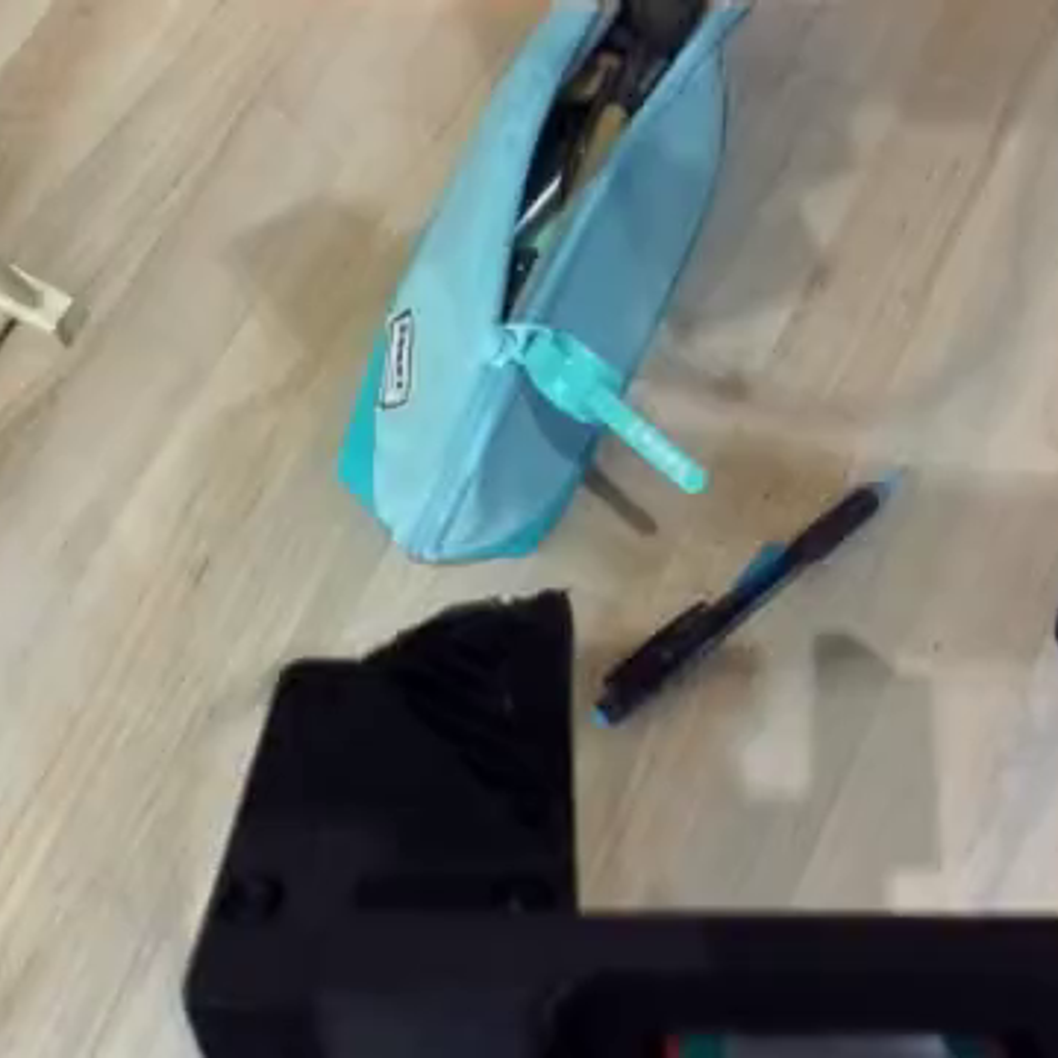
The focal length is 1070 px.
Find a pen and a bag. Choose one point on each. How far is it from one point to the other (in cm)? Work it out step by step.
Pen: pixel (747, 598), depth ≈ 38.3 cm
Bag: pixel (524, 324), depth ≈ 29.9 cm
Offset across the image ≈ 11.1 cm
Depth offset = 38.3 - 29.9 = 8.4 cm
Distance = √(offset across the image² + depth offset²) = √(11.1² + 8.4²) = 13.9 cm
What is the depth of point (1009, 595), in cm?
39.4
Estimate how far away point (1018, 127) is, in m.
0.434
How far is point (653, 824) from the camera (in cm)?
37.3
